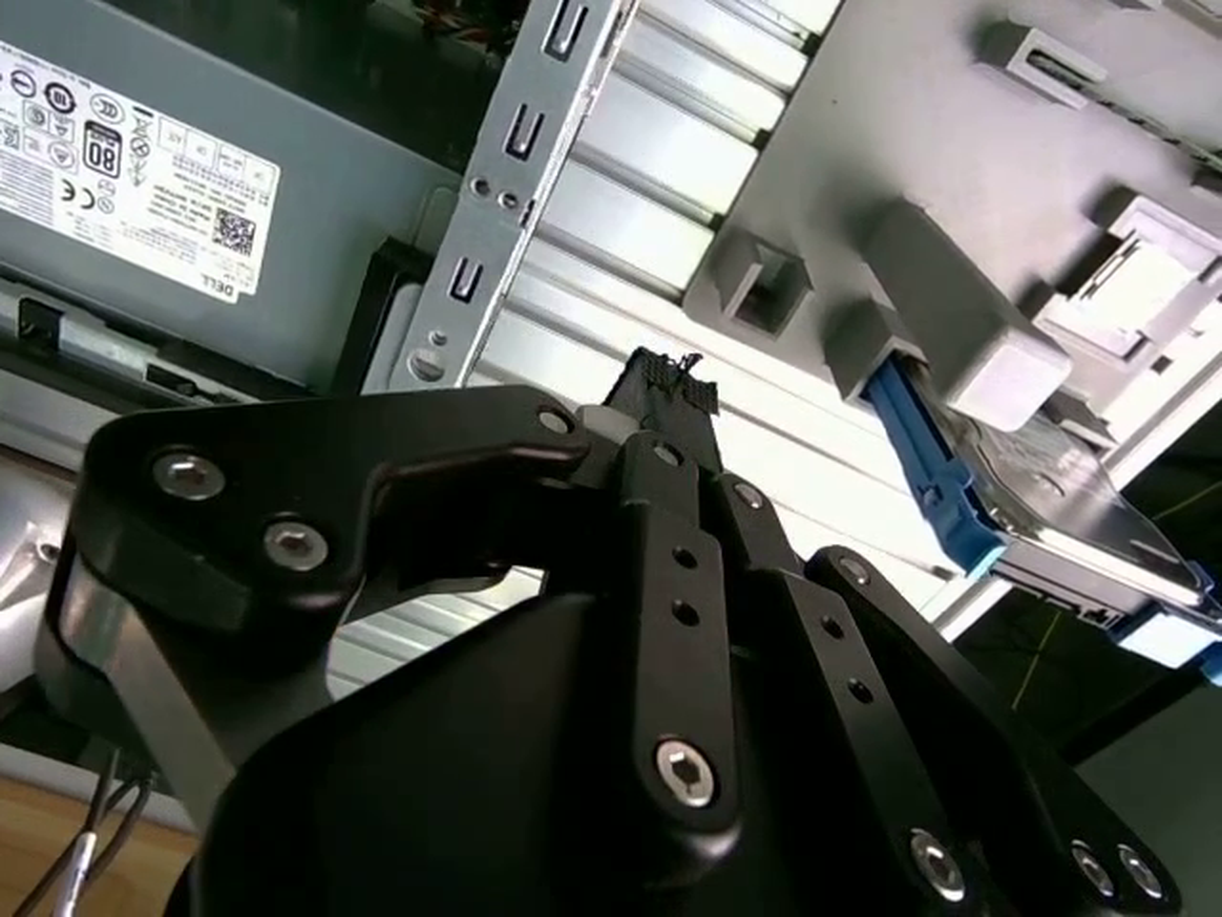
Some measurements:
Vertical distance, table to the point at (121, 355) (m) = 0.166
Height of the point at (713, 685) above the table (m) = 0.294
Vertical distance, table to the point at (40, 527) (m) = 0.024
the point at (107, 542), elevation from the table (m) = 0.294
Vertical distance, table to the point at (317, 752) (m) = 0.309
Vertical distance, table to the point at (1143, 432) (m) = 0.000
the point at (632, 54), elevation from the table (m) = 0.000
